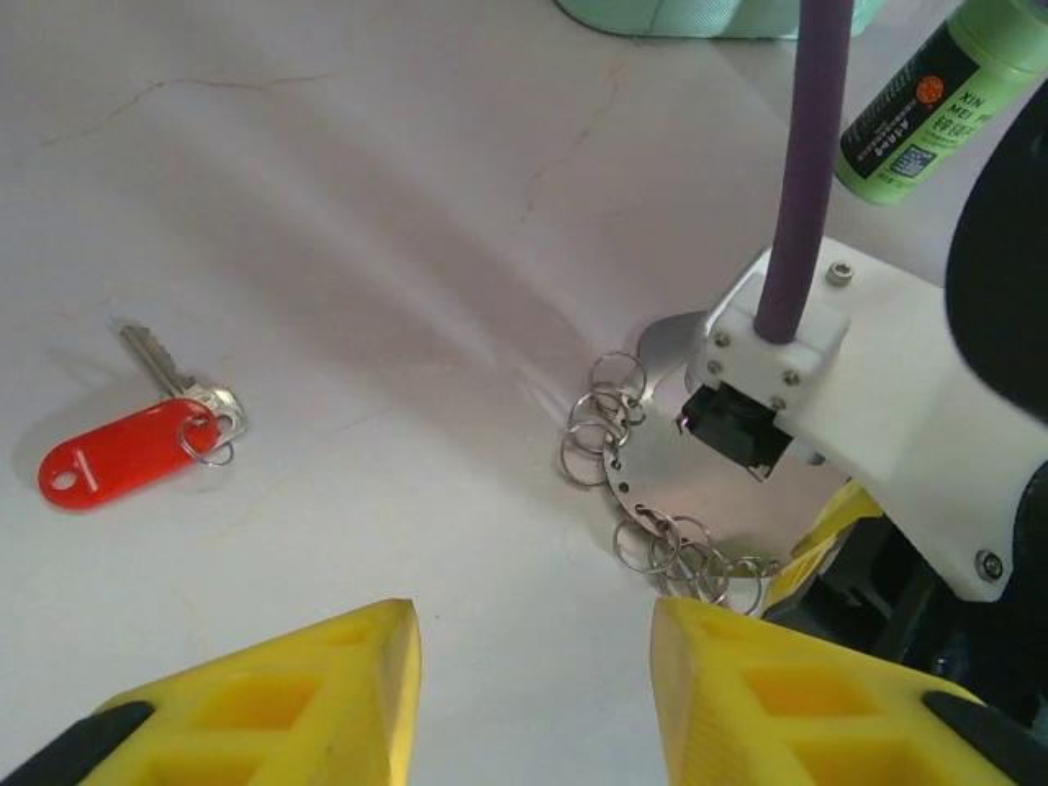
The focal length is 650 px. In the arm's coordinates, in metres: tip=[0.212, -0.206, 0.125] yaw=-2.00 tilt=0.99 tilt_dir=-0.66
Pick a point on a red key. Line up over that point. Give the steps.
Red key: pixel (133, 451)
Going straight down, the gripper lands at: (412, 688)
Error right in the image: about -0.088 m
Error up in the image: about 0.062 m
Image right, in the arm's axes = (cos(yaw), sin(yaw)) = (cos(-2.00), sin(-2.00)) = (-0.416, -0.909)
Image up, in the arm's axes = (-sin(yaw), cos(yaw)) = (0.909, -0.416)
Move = error right * image right + error up * image up = -0.088 * (-0.416, -0.909) + 0.062 * (0.909, -0.416) = (0.093, 0.054) m
New position = tip + move = (0.212, -0.206) + (0.093, 0.054) = (0.305, -0.152) m
Length of the move = sqrt(0.093^2 + 0.054^2) = 0.108 m
Lined up before the move (within 0.02 m)? 0.108 >= 0.02, so no
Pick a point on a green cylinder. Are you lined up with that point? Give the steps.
Green cylinder: pixel (988, 49)
Going straight down, the gripper lands at: (412, 688)
Error right in the image: about 0.223 m
Error up in the image: about 0.257 m
Image right, in the arm's axes = (cos(yaw), sin(yaw)) = (cos(-2.00), sin(-2.00)) = (-0.416, -0.909)
Image up, in the arm's axes = (-sin(yaw), cos(yaw)) = (0.909, -0.416)
Move = error right * image right + error up * image up = 0.223 * (-0.416, -0.909) + 0.257 * (0.909, -0.416) = (0.141, -0.310) m
New position = tip + move = (0.212, -0.206) + (0.141, -0.310) = (0.353, -0.516) m
Length of the move = sqrt(0.141^2 + (-0.310)^2) = 0.341 m
Lined up (within 0.02 m)? 0.341 >= 0.02, so no
